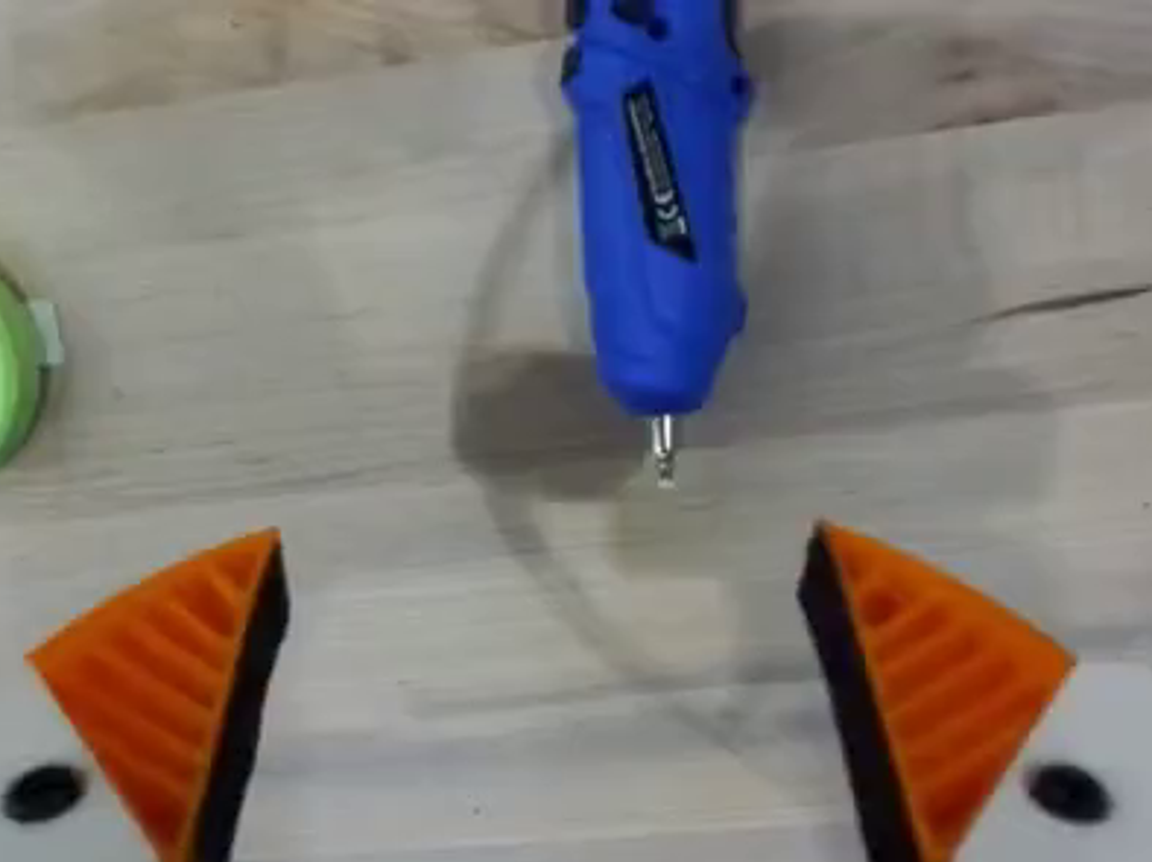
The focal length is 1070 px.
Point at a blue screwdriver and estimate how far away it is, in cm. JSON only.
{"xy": [653, 83], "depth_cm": 30.1}
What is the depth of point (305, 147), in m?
0.357
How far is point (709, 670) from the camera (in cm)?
38.6
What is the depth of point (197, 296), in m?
0.372
